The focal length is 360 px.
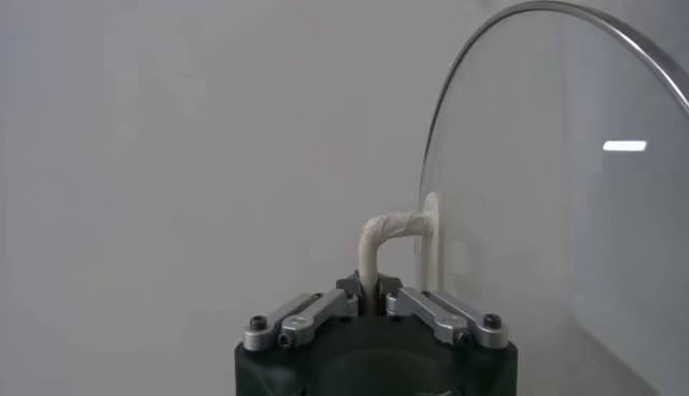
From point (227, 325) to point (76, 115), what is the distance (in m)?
0.429

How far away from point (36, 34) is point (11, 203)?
0.921 feet

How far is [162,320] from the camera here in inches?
24.05

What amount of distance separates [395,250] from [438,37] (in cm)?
33.7

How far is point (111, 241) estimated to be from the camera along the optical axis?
59.8 cm

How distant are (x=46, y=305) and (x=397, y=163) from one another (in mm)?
655

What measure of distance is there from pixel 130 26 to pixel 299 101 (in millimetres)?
295

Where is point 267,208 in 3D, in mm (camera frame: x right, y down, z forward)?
(-129, 14, 580)

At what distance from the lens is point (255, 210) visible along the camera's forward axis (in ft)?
1.907

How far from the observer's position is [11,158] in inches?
22.98

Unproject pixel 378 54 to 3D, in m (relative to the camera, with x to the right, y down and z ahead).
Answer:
(0.049, -0.223, 0.544)

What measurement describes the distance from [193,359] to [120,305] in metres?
0.159

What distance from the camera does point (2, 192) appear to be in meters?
0.589

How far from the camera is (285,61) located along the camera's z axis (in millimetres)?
552

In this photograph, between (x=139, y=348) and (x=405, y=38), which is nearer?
(x=405, y=38)

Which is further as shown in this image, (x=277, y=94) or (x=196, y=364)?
(x=196, y=364)

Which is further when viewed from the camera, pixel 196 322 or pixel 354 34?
pixel 196 322

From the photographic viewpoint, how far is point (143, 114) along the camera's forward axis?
57.4 cm

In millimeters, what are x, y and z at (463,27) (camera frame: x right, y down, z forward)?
(177, -261, 534)

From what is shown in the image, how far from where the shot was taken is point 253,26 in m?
0.548

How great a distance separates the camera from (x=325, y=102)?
1.825 ft
